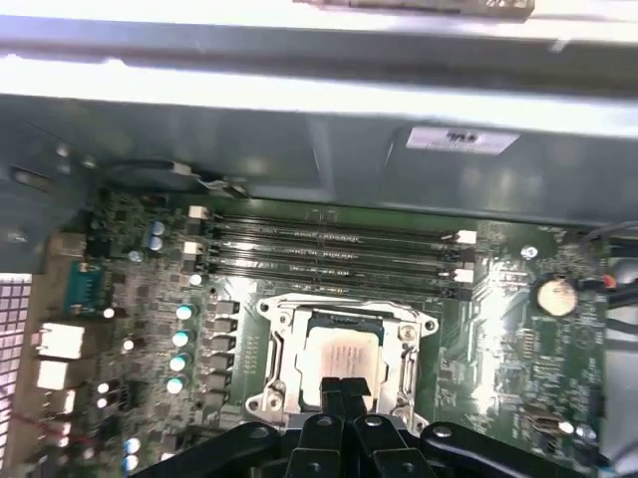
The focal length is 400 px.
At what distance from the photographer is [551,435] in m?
0.213

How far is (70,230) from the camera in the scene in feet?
0.730

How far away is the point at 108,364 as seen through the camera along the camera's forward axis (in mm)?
236

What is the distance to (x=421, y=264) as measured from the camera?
0.742 ft

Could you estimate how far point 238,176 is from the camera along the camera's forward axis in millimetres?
203

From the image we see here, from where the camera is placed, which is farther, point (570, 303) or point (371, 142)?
point (570, 303)

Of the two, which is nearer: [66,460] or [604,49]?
[604,49]

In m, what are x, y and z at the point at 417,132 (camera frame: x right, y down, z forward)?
(0.030, -0.034, 0.119)

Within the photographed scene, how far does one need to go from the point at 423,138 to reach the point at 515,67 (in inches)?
1.71

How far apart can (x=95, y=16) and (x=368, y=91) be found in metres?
0.065

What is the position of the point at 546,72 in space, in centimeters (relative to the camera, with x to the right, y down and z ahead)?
(4.8, -3.6, 8.1)

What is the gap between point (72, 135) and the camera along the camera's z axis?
0.159m

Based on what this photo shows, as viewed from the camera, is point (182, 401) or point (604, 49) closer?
point (604, 49)

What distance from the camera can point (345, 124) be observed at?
4.70 inches

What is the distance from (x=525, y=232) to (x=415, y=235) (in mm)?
64

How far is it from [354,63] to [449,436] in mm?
97

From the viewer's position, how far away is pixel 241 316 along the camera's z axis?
0.765ft
